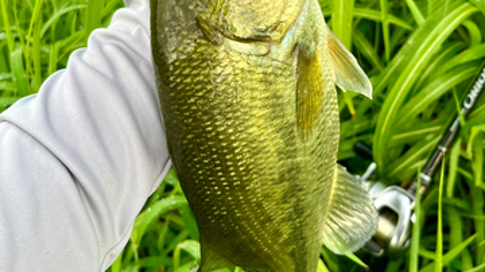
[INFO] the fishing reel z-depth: 69.8 centimeters
